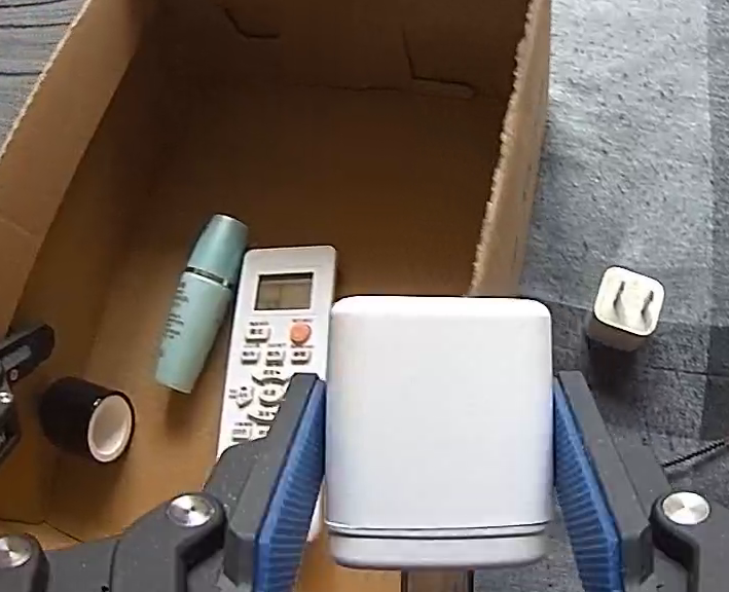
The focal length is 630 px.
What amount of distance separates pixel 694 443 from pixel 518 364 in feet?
0.622

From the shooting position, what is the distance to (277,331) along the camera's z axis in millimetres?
287

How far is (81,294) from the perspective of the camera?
31.2 cm

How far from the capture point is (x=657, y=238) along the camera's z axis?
0.284 metres

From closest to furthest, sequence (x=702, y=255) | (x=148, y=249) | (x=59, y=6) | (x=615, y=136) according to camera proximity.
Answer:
(x=702, y=255) → (x=615, y=136) → (x=148, y=249) → (x=59, y=6)

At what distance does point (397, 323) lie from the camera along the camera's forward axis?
0.379 feet

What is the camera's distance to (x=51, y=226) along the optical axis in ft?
0.928

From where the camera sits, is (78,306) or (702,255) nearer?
(702,255)

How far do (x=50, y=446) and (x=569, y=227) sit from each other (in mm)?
290

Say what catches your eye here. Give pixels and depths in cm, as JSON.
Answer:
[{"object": "cardboard box", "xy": [513, 151], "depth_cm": 19.0}, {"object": "white remote", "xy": [277, 346], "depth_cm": 28.3}, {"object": "big white charger", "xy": [438, 429], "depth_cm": 11.0}, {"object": "teal bottle", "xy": [199, 305], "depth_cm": 29.4}, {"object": "small white plug", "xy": [626, 310], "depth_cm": 25.3}]

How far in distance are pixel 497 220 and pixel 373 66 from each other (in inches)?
6.97

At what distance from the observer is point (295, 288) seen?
0.295m

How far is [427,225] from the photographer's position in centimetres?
30.8

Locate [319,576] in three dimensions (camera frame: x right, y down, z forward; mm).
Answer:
(-23, 126, 265)

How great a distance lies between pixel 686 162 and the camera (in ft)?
0.959

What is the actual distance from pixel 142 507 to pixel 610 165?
29.3 cm

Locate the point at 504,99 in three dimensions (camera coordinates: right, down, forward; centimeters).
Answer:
(7.4, -10.4, 31.9)

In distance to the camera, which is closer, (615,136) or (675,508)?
(675,508)
